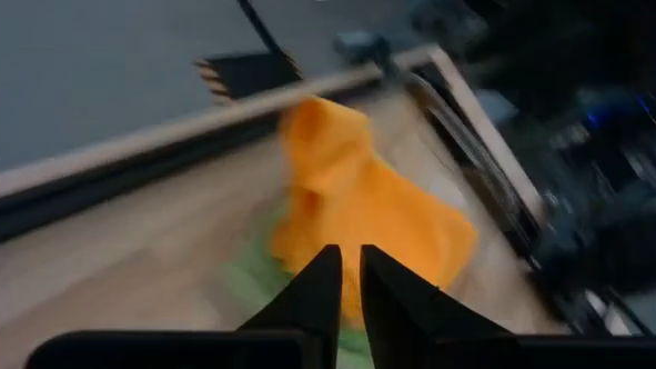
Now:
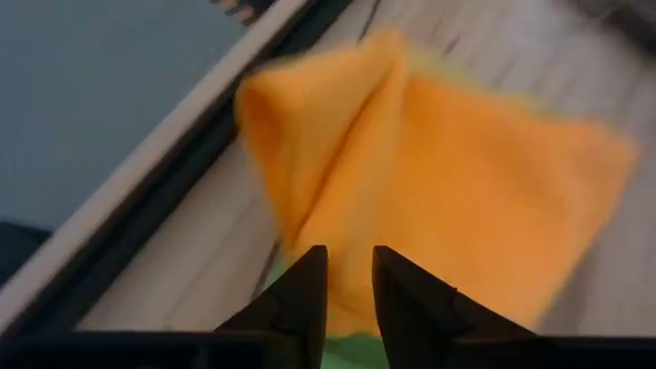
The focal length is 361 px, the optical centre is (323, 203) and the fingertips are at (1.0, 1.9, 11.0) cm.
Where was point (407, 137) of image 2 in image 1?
[361, 186]
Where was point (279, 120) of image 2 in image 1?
[320, 127]
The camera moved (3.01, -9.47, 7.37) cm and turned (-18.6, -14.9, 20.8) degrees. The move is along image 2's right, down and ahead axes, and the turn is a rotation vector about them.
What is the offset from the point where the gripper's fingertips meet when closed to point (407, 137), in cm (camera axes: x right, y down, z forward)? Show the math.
In image 1: (361, 186)
Lens distortion: small
Corrected for the turn = (361, 186) rotated by (18.6, 14.9, -20.8) degrees = (433, 26)
Shift in y = 26 - 137 = -111 px
Pixels from centre = 26 - 203 = -177 px
Depth = (focal length × move down - pixels from centre × move ahead) / shift = (361 × (-9.47) - (-177) × 7.37) / (-111) = (-3418.67 - (-1304.49)) / (-111) = -2114.18 / (-111) = 19.0 cm
Right of the camera = (x - centre x) × depth / focal length = (407 - 323) × 19.0 / 361 = 4.4 cm
Down from the camera = (y - centre y) × depth / focal length = (137 - 203) × 19.0 / 361 = -3.5 cm
From the fingertips = (right, down, depth) - fingertips = (4.4, -3.5, 19.0) - (1.0, 1.9, 11.0) = (3.4, -5.4, 8.0) cm
If I closed now, would that point be between the fingertips? no
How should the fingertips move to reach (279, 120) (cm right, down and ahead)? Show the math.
In image 1: (320, 127)
Lens distortion: small
Corrected for the turn = (320, 127) rotated by (18.6, 14.9, -20.8) degrees = (365, -22)
Shift in y = -22 - 120 = -142 px
Pixels from centre = -22 - 203 = -225 px
Depth = (focal length × move down - pixels from centre × move ahead) / shift = (361 × (-9.47) - (-225) × 7.37) / (-142) = (-3418.67 - (-1658.25)) / (-142) = -1760.42 / (-142) = 12.4 cm
Right of the camera = (x - centre x) × depth / focal length = (279 - 323) × 12.4 / 361 = -1.5 cm
Down from the camera = (y - centre y) × depth / focal length = (120 - 203) × 12.4 / 361 = -2.9 cm
From the fingertips = (right, down, depth) - fingertips = (-1.5, -2.9, 12.4) - (1.0, 1.9, 11.0) = (-2.5, -4.8, 1.4) cm
If I closed now, would that point be between the fingertips? no
